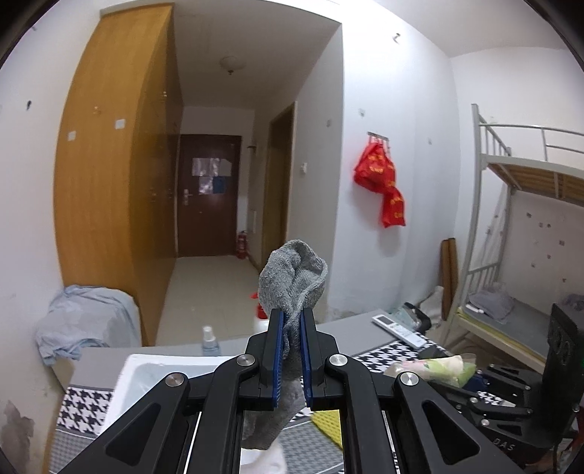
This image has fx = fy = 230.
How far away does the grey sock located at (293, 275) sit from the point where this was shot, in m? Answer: Depth: 0.131 m.
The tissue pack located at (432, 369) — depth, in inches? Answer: Close to 5.8 in.
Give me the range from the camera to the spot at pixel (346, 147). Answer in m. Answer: 1.399 m from the camera.
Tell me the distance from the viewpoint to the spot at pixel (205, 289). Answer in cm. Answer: Close to 249.0 cm.
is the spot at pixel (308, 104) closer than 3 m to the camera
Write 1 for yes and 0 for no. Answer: 1
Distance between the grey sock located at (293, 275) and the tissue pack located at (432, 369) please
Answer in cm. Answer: Just about 15.0 cm.
